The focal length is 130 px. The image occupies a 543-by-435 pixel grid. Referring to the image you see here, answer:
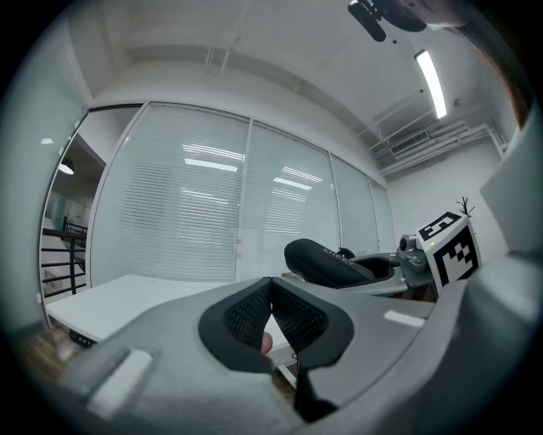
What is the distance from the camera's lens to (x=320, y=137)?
5.358 ft

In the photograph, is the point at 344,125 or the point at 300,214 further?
the point at 344,125

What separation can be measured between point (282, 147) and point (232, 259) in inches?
46.11

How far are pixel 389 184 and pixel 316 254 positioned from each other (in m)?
3.903

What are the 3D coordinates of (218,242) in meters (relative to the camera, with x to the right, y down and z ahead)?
(-0.367, 0.180, 0.820)

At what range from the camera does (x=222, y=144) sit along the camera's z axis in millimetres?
975

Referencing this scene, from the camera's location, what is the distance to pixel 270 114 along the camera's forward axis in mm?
1302

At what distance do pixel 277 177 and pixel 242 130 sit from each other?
0.585 meters

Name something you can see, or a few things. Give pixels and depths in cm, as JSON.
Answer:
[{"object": "case", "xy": [327, 262], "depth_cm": 15.6}]

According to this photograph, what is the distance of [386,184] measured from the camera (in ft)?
8.492

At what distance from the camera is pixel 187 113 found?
0.873 meters

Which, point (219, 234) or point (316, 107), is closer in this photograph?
point (219, 234)

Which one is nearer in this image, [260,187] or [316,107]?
[260,187]

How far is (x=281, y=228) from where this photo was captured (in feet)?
3.422

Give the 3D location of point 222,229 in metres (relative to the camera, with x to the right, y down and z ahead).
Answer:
(-0.346, 0.096, 0.851)

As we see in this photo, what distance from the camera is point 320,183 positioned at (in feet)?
4.505

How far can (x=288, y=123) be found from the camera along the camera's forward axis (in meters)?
1.404

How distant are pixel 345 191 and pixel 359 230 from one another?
0.566 metres
